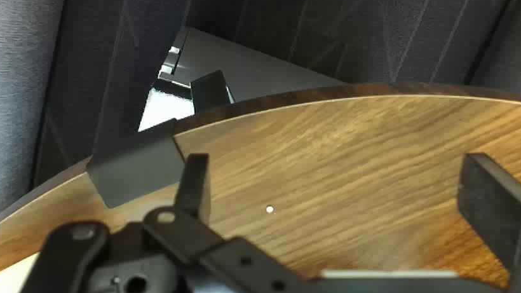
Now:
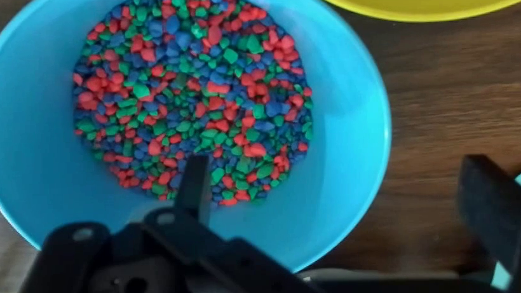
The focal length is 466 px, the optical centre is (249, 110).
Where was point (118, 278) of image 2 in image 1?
on the gripper
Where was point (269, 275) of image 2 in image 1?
on the gripper
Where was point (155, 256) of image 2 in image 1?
on the gripper
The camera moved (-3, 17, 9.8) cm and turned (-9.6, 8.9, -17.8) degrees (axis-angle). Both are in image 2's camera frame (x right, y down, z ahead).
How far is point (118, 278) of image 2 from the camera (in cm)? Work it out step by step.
In image 1: it moves with the camera, so can't triangulate
Depth by eye ≈ 11.1 cm
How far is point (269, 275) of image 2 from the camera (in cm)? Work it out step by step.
In image 1: it moves with the camera, so can't triangulate
Depth by eye ≈ 8.8 cm
